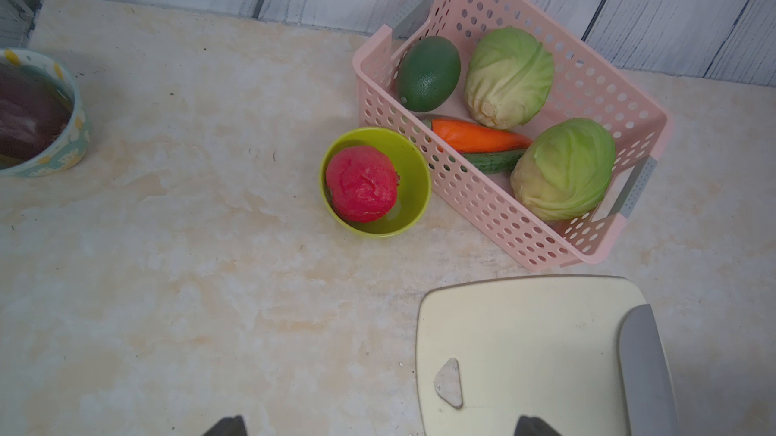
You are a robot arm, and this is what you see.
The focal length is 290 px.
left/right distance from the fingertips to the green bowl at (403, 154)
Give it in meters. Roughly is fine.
0.03 m to the right, more or less.

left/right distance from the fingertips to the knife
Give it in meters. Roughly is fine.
0.31 m to the right, more or less.

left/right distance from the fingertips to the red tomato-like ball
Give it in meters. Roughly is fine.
0.01 m to the left, more or less.

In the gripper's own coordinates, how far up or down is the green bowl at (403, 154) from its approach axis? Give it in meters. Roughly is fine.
Shift 0.04 m up.

